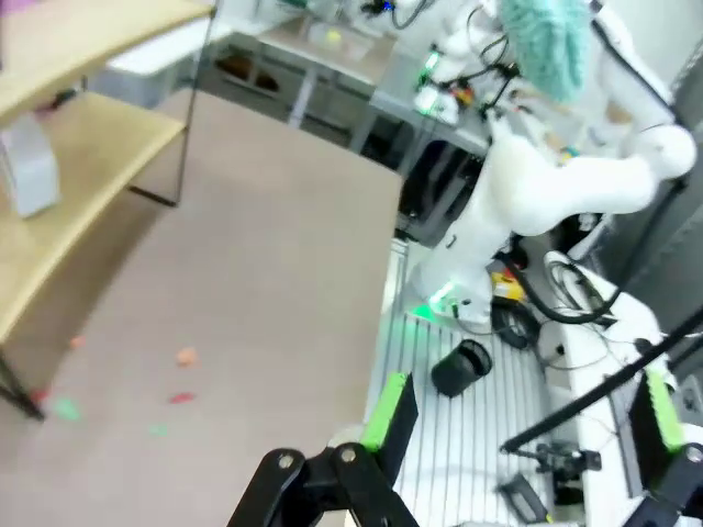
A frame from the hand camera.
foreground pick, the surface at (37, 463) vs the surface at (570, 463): The surface at (37, 463).
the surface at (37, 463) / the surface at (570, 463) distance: 1.079 m.
